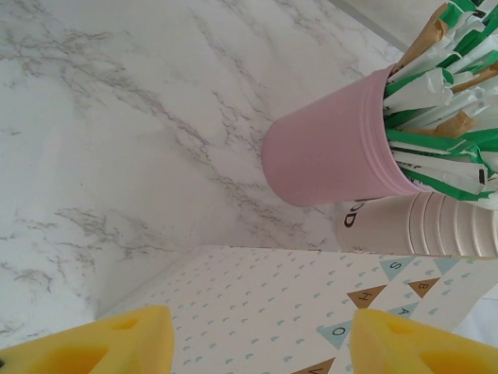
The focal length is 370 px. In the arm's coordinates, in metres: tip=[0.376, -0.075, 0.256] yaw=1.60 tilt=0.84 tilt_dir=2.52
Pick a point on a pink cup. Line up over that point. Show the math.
Pink cup: pixel (327, 151)
Spot straight below the gripper: (93, 278)
Gap right in the picture ≈ 0.164 m
Gap up in the picture ≈ 0.110 m
Picture right, in the arm's axes = (cos(yaw), sin(yaw)) = (cos(1.60), sin(1.60)) = (-0.029, 1.000)
Picture up, in the arm's axes = (-sin(yaw), cos(yaw)) = (-1.000, -0.029)
Move = gap right × picture right + gap up × picture up = 0.164 × (-0.029, 1.000) + 0.110 × (-1.000, -0.029) = (-0.115, 0.161) m
Goal = tip + move = (0.376, -0.075) + (-0.115, 0.161) = (0.261, 0.086) m
Distance to move = √((-0.115)² + 0.161²) = 0.198 m
Lined up before the move (within 0.02 m)? 0.198 ≥ 0.02, so no
